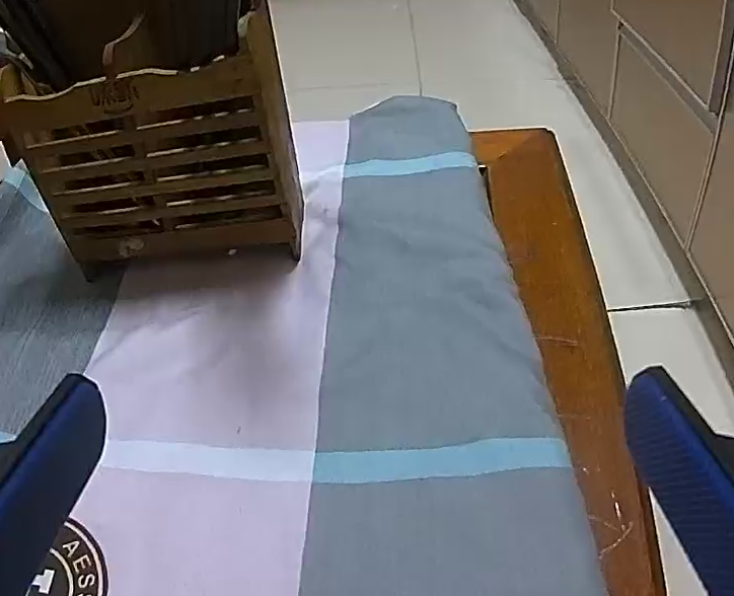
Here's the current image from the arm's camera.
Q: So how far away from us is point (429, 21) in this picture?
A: 177.3 centimeters
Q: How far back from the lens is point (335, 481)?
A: 24.0 centimeters
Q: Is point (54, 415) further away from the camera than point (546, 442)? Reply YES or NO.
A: NO
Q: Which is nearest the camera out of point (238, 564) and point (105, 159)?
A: point (238, 564)
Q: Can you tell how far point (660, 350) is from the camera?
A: 79.4 centimeters
